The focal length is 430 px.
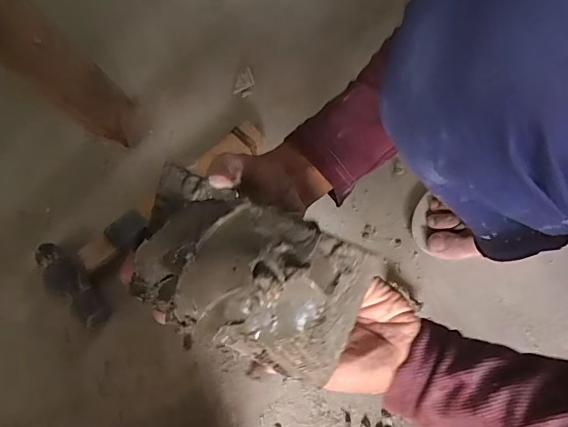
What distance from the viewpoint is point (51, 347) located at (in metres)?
0.477

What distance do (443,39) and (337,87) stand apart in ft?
1.425

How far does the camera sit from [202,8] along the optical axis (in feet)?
2.046

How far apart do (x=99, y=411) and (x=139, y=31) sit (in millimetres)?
514

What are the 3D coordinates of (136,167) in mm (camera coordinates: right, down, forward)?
(-188, -59, 546)

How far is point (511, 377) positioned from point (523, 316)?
0.251 m

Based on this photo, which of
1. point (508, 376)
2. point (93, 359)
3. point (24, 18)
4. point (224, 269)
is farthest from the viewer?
point (93, 359)

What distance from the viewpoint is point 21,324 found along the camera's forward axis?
483mm

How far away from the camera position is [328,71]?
0.594m

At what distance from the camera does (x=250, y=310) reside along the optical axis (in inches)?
9.21

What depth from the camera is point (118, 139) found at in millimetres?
525

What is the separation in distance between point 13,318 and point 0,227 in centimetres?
11.5

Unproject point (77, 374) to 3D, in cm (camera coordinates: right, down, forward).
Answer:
(-22.6, 17.6, 46.9)

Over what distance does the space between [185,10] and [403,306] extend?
530mm

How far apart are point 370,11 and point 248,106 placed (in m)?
0.234

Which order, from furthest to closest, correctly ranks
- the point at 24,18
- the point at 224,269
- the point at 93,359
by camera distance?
the point at 93,359 → the point at 24,18 → the point at 224,269

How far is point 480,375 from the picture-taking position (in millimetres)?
281

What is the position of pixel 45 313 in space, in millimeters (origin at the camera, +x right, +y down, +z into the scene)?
(-269, 113, 483)

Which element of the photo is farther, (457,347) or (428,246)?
(428,246)

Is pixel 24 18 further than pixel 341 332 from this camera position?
Yes

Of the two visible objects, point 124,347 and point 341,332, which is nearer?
point 341,332

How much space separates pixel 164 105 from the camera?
56.6cm

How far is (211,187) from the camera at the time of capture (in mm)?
270
